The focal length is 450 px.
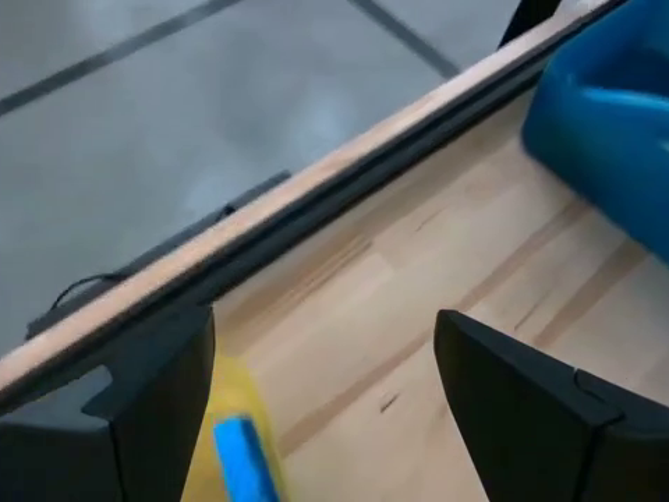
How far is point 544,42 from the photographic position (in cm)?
37.1

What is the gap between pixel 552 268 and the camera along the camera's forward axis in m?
0.297

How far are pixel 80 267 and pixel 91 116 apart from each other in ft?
1.737

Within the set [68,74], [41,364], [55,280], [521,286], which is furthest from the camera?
[68,74]

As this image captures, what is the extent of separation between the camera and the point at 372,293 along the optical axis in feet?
0.917

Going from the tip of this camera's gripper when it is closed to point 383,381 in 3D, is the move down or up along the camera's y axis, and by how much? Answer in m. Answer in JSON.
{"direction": "down", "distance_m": 0.053}

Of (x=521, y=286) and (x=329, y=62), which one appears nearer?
(x=521, y=286)

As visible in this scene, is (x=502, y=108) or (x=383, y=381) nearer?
(x=383, y=381)

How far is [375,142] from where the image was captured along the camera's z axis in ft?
1.036

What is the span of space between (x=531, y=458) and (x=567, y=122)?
27.1 cm

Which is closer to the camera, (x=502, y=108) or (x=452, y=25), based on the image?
(x=502, y=108)

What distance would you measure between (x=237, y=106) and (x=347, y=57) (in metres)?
0.402

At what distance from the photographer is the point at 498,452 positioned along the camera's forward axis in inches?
3.32

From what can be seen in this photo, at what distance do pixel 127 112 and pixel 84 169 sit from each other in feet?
0.780

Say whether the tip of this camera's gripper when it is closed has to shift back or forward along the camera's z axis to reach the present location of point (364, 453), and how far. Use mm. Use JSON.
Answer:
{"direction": "forward", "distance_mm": 129}

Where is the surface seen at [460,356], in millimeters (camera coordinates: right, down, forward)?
(26, 22, 97)

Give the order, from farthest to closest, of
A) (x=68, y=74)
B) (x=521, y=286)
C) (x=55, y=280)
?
1. (x=68, y=74)
2. (x=55, y=280)
3. (x=521, y=286)

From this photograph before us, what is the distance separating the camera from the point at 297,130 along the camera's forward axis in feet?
4.422

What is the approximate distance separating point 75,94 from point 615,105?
1562 millimetres

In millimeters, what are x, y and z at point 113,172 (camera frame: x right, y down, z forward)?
(-649, -231, 1270)

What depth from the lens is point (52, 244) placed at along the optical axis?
116.0cm

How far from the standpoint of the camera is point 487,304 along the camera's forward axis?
28.2 cm

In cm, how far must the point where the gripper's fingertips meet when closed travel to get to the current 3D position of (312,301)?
16.5

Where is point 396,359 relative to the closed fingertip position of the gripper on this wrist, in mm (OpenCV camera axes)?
(35, 42, 153)

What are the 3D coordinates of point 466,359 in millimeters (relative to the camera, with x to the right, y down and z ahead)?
(27, 22, 94)

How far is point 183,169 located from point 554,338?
1.189 m

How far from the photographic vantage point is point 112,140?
52.04 inches
